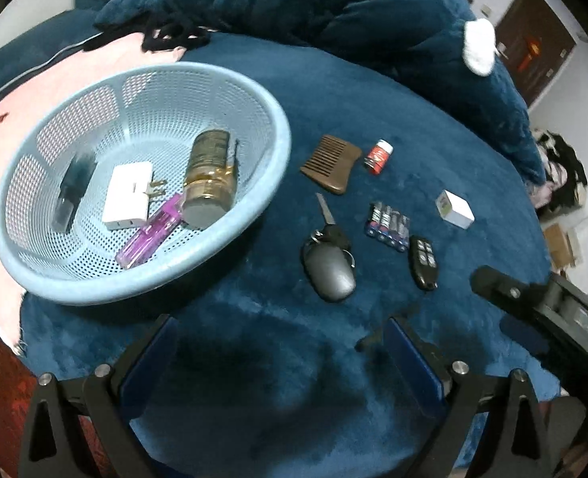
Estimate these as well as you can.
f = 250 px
[request] How long would a straight line from the light blue perforated basket at (218, 237) to the spot at (152, 231) be, in inches? Reply in plain English.
[reply] The segment joining the light blue perforated basket at (218, 237) and the spot at (152, 231) has a length of 3.7in.
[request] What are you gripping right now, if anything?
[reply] Nothing
[request] distance the white plug adapter at (128, 195) and the blue plush bed cover at (366, 101)
(in inches) Reply in plain English.
[reply] The distance of the white plug adapter at (128, 195) from the blue plush bed cover at (366, 101) is about 16.7in.
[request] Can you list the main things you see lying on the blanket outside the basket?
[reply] Comb, small red-and-white cylinder, batteries, key with dark fob, black remote, small white box
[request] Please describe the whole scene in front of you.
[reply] A light blue perforated basket sits on a dark blue plush blanket, holding a white plug adapter, a gold-capped bottle, a purple item and a dark translucent item. Beside it lie a brown comb, a small red-and-white cylinder, some batteries, a key with a dark fob, a black remote and a small white box. Black gripper fingers reach in from the bottom of the view, and another black mechanical part shows at the right.
[request] depth of the white plug adapter at (128, 195)
(in inches) Reply in plain English.
[reply] From the lens, the white plug adapter at (128, 195) is about 6.7in away.
[request] At what distance from the camera does the light blue perforated basket at (218, 237) appear, in inches? Reply in plain English.
[reply] Along the camera's viewing axis, the light blue perforated basket at (218, 237) is 4.5in out.
